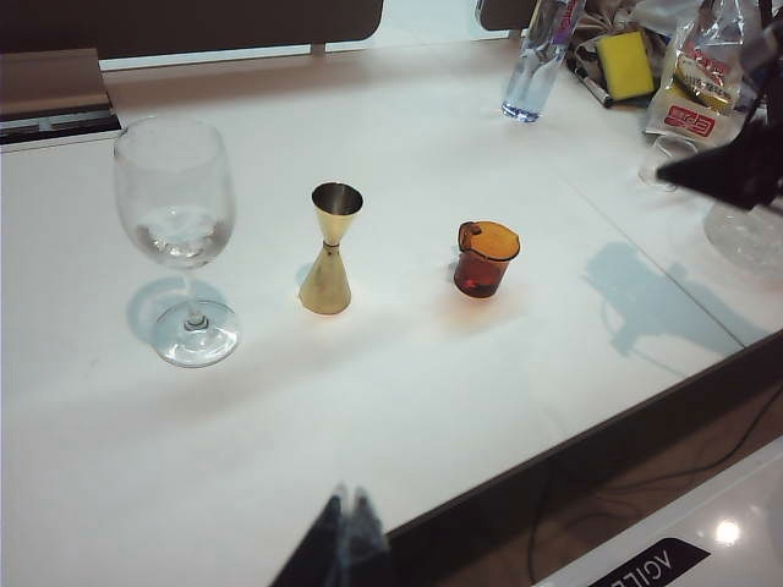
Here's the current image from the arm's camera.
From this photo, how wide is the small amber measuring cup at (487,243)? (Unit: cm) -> about 5.1 centimetres
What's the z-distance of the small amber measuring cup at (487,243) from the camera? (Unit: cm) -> about 57.6 centimetres
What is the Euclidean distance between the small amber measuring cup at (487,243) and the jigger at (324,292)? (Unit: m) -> about 0.176 metres
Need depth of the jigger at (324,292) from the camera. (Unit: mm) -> about 533 millimetres
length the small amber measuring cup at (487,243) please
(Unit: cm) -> about 8.0 centimetres
